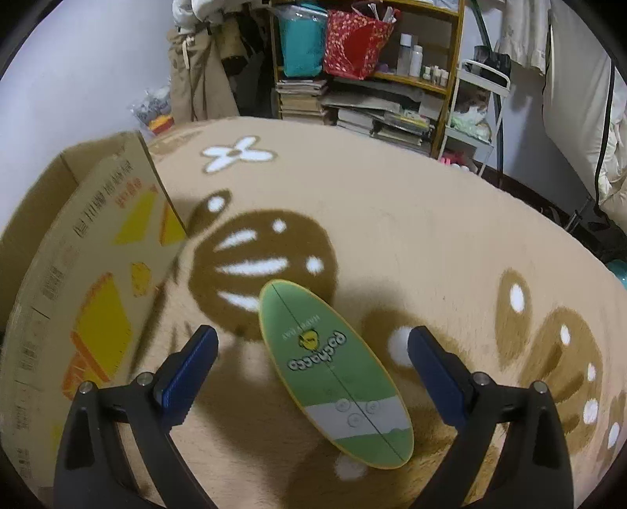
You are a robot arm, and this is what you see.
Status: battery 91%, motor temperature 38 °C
Operator: Say the depth of the point at (431, 293). I need it in centimetres.
Robot: 16.7 cm.
Operator: Find the distance between the green oval Pochacco case near (333, 372) and the camera. I need it in centimetres.
Robot: 13.2 cm.
Operator: Of the point at (191, 313) and the point at (171, 119), which has the smaller depth?
Robot: The point at (191, 313).
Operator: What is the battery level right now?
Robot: The battery level is 91%.
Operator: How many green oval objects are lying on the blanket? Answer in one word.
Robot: One
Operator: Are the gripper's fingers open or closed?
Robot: Open, spread apart
Operator: Which object lies further away from the lens, the point at (139, 293) or the point at (452, 428)?
Robot: The point at (139, 293).
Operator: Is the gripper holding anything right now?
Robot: No, the gripper's fingers are not holding anything.
